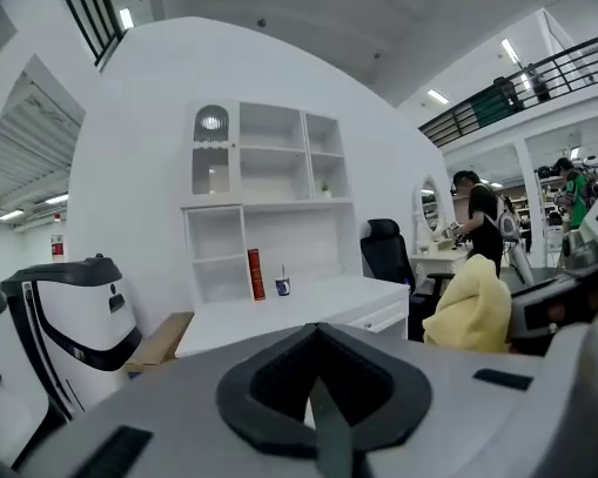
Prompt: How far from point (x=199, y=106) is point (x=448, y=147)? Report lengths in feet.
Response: about 15.0 ft

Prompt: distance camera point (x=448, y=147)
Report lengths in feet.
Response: about 9.4 ft

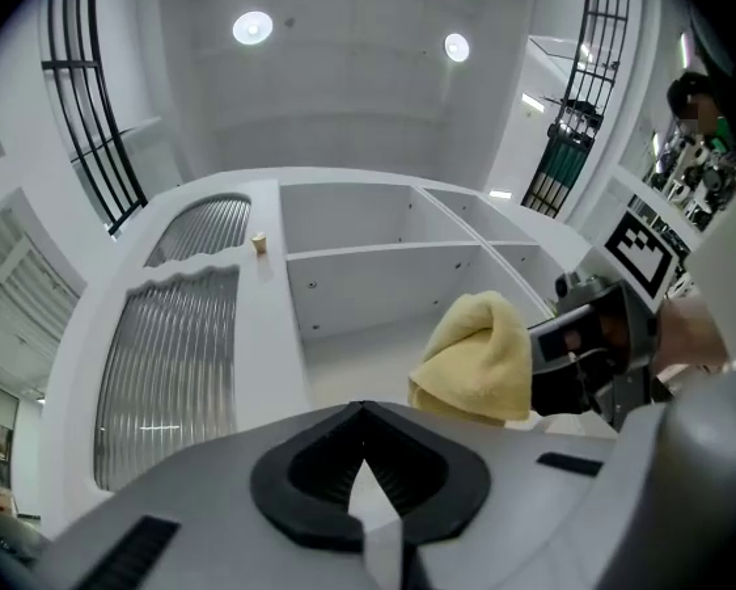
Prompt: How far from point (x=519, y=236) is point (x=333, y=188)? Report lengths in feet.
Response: about 1.9 ft

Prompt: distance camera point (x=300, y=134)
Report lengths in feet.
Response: about 7.4 ft

